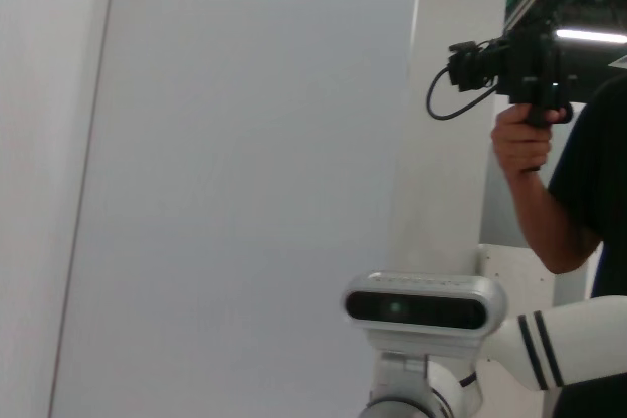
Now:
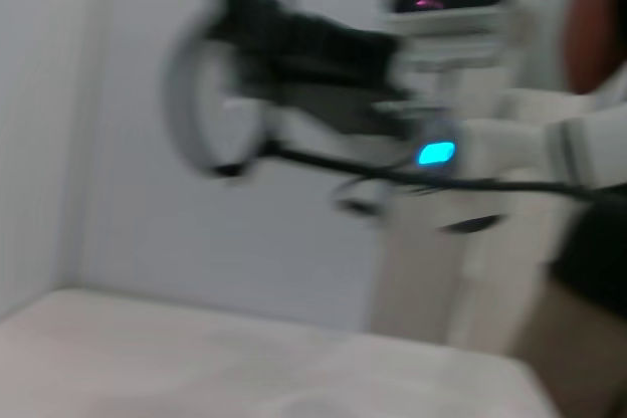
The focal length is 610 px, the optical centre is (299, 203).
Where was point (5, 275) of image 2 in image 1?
out of view
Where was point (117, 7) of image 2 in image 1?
[123, 193]
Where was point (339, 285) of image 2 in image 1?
out of view
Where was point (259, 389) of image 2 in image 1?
out of view
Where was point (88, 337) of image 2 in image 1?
out of view
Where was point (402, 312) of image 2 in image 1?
out of view
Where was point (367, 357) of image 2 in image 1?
out of view
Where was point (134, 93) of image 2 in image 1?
[135, 273]
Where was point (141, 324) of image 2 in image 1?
out of view
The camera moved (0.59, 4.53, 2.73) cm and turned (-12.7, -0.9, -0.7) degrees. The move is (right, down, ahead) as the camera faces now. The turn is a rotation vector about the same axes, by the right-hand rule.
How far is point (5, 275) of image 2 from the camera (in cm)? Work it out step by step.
Match in image 1: out of view, so can't triangulate
Depth: about 66.4 cm
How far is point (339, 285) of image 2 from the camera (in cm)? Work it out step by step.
Match in image 1: out of view, so can't triangulate
Depth: about 73.9 cm
